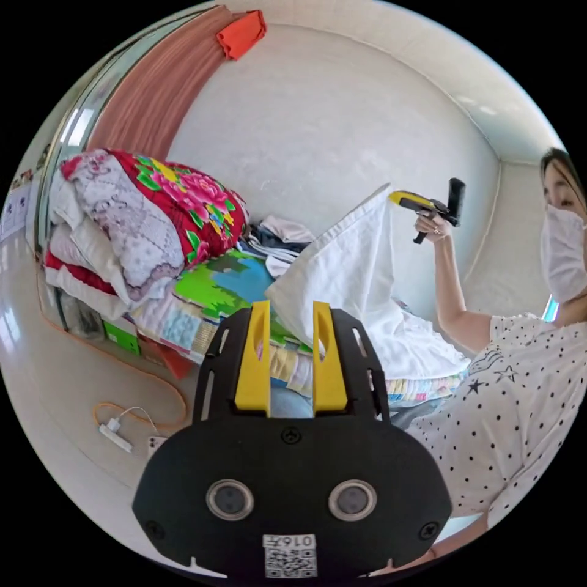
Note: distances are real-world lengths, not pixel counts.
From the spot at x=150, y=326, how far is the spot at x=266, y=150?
1542 mm
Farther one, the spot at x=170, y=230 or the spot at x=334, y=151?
The spot at x=334, y=151
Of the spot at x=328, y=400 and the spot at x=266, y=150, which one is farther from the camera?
The spot at x=266, y=150
